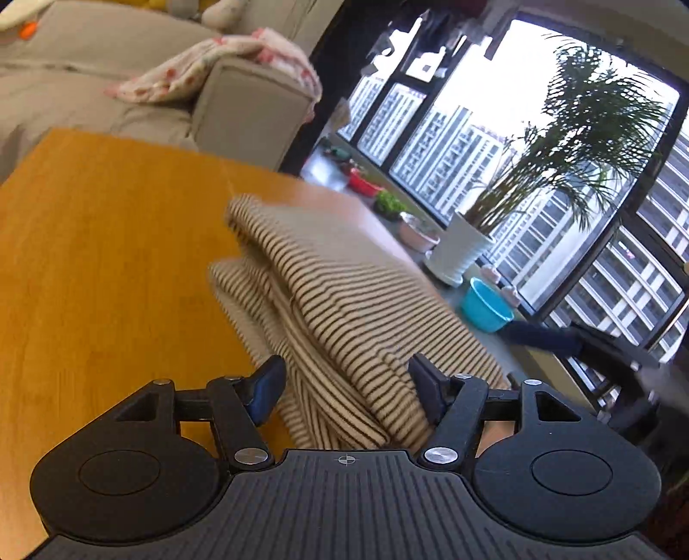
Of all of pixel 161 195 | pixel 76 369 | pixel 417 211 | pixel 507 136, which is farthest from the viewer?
pixel 417 211

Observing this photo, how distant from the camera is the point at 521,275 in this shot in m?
2.046

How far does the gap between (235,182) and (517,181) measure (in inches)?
73.10

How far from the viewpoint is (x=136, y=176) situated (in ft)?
0.917

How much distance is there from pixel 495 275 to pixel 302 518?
2.241 metres

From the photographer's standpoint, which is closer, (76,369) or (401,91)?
(76,369)

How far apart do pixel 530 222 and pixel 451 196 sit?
0.774 meters

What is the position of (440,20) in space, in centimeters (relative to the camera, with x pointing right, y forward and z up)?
(78.1, 193.1, 221.4)

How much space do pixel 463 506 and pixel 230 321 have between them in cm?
19.9

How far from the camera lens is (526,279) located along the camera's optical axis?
2.016 m

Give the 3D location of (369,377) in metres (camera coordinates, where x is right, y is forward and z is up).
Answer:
(0.010, 0.130, -0.038)

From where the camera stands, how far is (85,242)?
18.3cm

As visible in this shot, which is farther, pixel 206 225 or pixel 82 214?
pixel 206 225

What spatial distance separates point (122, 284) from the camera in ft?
0.595

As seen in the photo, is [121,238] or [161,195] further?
[161,195]

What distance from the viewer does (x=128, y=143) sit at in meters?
0.321

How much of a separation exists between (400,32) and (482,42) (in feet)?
2.259

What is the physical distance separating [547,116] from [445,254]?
1228mm

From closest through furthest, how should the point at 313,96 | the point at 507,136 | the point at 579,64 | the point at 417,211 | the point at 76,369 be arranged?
the point at 76,369 → the point at 313,96 → the point at 579,64 → the point at 507,136 → the point at 417,211

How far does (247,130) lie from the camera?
0.661 m

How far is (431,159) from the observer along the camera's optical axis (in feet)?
8.846

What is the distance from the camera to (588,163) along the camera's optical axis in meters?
1.445

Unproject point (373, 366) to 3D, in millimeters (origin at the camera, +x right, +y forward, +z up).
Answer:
(11, 132, -34)
